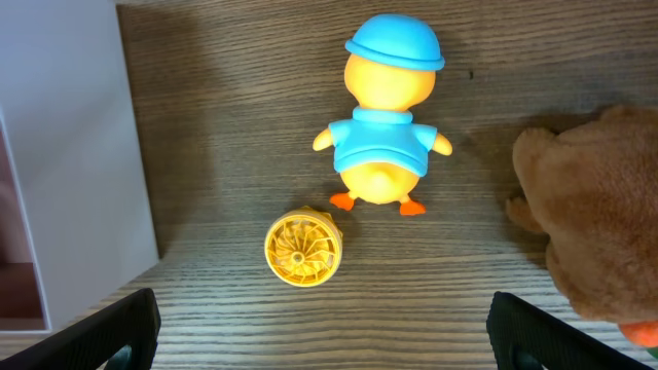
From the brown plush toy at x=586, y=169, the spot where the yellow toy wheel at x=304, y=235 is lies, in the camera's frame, 13.2 cm left, 4.1 cm down and 6.6 cm forward.
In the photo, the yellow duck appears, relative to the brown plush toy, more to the left.
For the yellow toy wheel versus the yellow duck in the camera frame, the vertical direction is down.
